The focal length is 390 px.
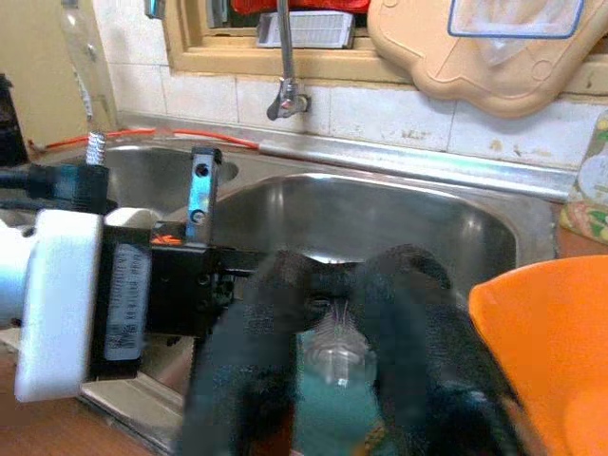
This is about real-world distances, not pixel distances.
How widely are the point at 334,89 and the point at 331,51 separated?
60 mm

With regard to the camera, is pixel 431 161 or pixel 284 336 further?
pixel 431 161

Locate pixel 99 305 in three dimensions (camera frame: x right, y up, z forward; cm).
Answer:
(-5.5, -2.2, 10.2)

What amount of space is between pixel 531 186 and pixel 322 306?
458mm

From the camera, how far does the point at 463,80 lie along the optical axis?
479 mm

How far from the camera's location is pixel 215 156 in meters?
0.156

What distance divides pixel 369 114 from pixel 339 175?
0.377 feet

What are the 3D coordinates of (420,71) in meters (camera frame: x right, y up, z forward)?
(0.155, 0.200, 0.505)

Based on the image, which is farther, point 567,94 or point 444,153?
point 444,153

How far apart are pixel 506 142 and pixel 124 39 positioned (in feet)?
2.436

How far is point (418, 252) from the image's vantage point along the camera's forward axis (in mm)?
94

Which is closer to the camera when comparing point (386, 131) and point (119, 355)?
point (119, 355)

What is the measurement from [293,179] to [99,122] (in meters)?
0.547

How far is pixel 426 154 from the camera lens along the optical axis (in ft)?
1.793

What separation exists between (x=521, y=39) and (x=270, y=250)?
1.351 feet

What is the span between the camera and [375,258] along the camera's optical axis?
0.303 ft

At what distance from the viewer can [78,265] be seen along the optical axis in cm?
9.8

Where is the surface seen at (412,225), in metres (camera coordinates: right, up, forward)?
(0.143, -0.004, 0.501)

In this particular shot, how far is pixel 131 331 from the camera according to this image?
0.109m

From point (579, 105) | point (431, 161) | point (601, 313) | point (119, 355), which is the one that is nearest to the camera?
point (119, 355)

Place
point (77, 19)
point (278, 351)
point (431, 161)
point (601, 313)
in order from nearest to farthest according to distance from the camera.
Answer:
1. point (278, 351)
2. point (601, 313)
3. point (431, 161)
4. point (77, 19)

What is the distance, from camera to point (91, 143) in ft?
0.550

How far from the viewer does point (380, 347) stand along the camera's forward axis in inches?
2.98
